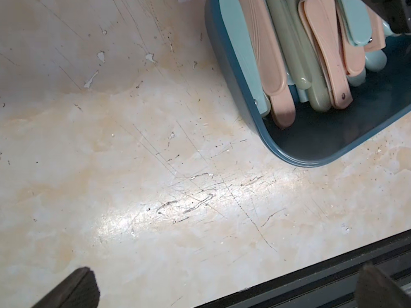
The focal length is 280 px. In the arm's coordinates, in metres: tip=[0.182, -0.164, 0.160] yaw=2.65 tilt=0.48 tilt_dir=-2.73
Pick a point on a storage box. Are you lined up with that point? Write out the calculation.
Storage box: pixel (307, 155)
Where the gripper would land: (167, 178)
Offset right in the image ≈ 0.096 m
Offset up in the image ≈ 0.023 m
Image right, in the arm's axes = (cos(yaw), sin(yaw)) = (cos(2.65), sin(2.65)) = (-0.882, 0.472)
Image up, in the arm's axes = (-sin(yaw), cos(yaw)) = (-0.472, -0.882)
Move = offset right * image right + offset up * image up = 0.096 * (-0.882, 0.472) + 0.023 * (-0.472, -0.882) = (-0.096, 0.025) m
Target = tip + move = (0.182, -0.164) + (-0.096, 0.025) = (0.086, -0.139) m
Length of the move = sqrt((-0.096)^2 + 0.025^2) = 0.099 m
Lined up (within 0.02 m)? 0.099 >= 0.02, so no
